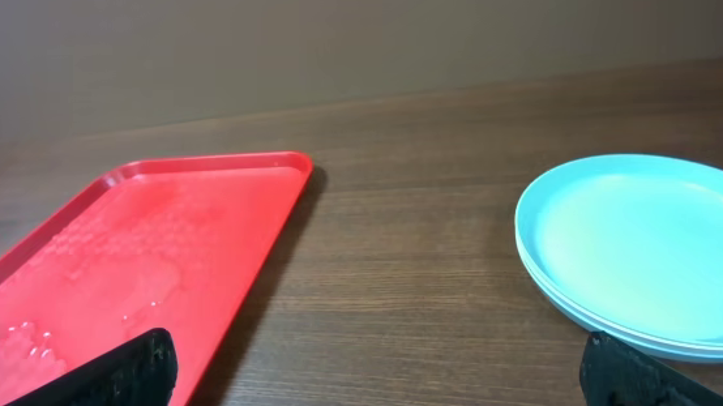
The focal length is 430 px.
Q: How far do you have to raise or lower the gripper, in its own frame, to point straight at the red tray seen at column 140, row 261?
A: Down 151 millimetres
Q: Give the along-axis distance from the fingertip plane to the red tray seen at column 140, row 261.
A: About 264 millimetres
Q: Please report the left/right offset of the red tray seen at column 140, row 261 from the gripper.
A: Left 228 millimetres
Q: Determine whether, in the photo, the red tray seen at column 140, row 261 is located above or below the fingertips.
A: Above
